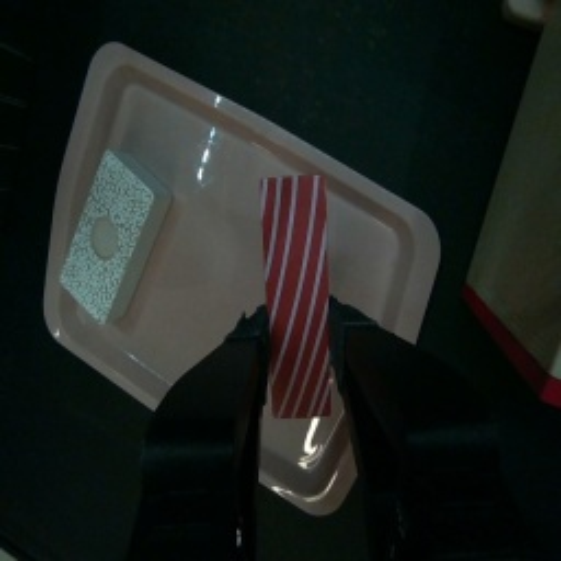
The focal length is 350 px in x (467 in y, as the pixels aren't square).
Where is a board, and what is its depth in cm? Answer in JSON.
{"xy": [176, 132], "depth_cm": 20.6}
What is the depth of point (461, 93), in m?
0.17
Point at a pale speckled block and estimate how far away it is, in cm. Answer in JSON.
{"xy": [110, 226], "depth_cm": 19.6}
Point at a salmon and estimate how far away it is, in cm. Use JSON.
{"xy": [292, 292], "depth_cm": 13.2}
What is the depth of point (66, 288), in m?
0.21
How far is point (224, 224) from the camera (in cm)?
20.4
